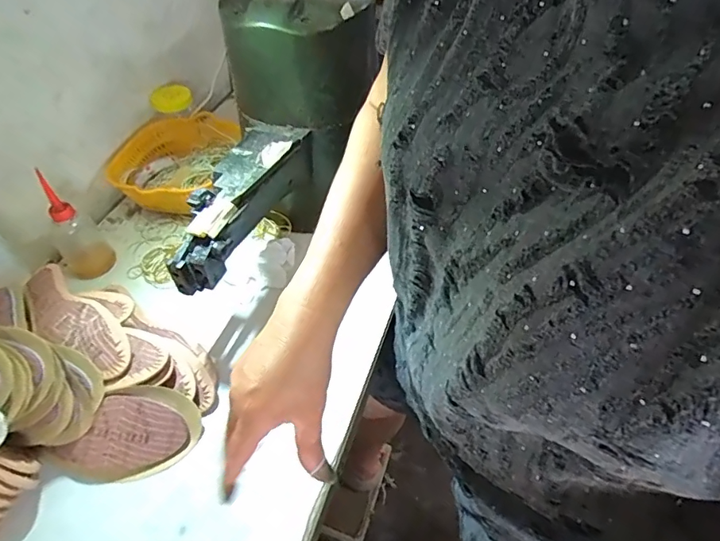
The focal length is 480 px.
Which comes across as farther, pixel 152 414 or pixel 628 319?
pixel 152 414

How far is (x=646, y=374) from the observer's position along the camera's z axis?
152mm

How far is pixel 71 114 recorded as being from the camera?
78.8 centimetres

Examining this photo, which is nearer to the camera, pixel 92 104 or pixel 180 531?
pixel 180 531

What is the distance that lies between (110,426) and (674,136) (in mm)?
570

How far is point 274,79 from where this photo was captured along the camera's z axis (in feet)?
2.087

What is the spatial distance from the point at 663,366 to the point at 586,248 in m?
0.044

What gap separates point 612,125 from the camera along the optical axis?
0.530 feet

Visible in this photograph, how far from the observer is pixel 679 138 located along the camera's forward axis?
14.5 cm

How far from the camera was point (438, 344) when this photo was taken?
29.4 centimetres

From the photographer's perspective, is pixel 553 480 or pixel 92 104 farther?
pixel 92 104

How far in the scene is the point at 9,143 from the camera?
2.315 feet

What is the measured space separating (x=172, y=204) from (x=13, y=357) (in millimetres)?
353

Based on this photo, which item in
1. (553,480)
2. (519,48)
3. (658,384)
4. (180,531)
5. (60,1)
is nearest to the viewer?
(658,384)

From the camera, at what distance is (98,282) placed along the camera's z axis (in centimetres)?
70.0

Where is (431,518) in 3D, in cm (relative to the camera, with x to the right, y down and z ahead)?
(18.1, 62.9, 121.2)

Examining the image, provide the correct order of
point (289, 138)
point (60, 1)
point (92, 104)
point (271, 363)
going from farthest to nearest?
point (92, 104), point (60, 1), point (289, 138), point (271, 363)

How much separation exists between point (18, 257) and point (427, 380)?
62.1 cm

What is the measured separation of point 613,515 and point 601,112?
0.240 meters

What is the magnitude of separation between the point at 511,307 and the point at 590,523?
0.187 metres

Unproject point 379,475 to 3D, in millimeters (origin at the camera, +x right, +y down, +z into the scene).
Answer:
(49, 511, 1192)

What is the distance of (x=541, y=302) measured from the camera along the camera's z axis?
0.590 ft

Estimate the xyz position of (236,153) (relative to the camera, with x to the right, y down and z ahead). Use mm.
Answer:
(-158, -149, 611)
